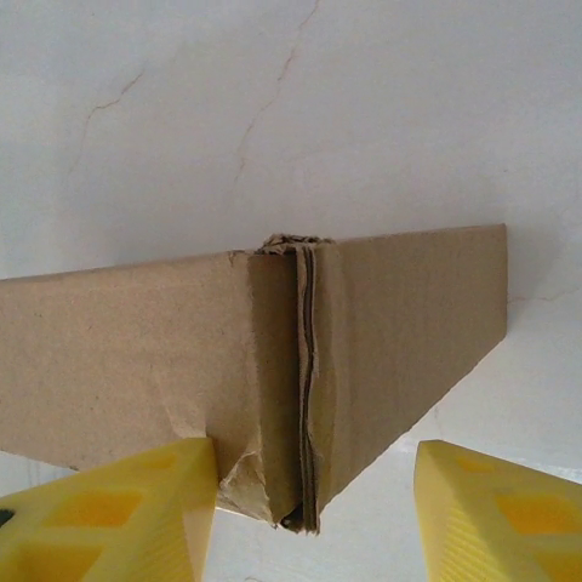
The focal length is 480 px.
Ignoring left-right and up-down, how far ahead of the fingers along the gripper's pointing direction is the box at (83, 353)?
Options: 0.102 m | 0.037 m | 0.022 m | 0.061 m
0.022 m
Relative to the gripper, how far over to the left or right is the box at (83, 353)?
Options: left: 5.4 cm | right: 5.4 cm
left: 5.4 cm
